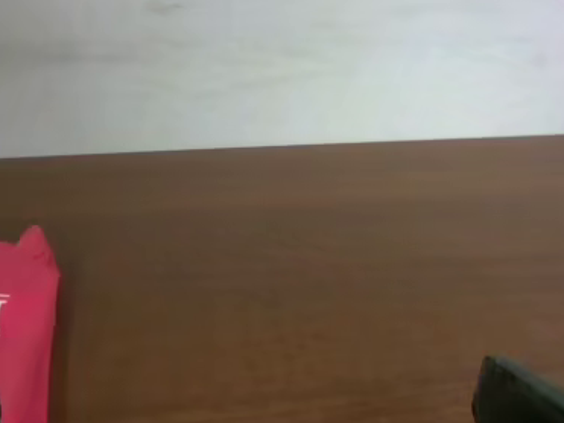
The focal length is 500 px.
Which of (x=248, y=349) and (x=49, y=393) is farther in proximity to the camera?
(x=248, y=349)

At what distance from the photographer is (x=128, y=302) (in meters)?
0.368

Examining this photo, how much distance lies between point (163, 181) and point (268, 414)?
32.0cm

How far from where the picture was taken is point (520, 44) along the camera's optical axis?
24.18 inches

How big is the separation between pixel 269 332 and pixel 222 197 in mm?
201

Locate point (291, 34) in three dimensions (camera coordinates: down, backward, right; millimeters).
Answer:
(-204, -570, 9)

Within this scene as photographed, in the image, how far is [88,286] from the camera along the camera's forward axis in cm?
38.2

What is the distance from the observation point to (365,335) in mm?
348

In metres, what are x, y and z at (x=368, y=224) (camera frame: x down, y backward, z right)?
(0.012, -0.475, 0.081)

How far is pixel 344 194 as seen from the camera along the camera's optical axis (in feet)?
1.725

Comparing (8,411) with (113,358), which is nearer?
(8,411)

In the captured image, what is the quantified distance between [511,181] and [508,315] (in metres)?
0.233

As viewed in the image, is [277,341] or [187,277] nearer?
[277,341]

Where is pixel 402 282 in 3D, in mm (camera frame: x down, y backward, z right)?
(56, -400, 94)

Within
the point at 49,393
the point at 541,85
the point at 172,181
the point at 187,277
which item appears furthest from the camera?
the point at 541,85

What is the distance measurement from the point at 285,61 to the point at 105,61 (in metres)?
0.209

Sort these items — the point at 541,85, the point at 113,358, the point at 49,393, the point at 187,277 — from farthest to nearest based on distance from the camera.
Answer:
the point at 541,85
the point at 187,277
the point at 113,358
the point at 49,393

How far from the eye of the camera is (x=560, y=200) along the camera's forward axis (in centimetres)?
52.6

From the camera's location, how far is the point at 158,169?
0.567 meters

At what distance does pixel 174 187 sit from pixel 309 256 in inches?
7.30

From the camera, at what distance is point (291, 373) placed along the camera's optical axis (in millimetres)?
315

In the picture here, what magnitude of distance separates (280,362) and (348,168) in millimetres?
310

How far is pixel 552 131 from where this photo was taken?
0.679 metres
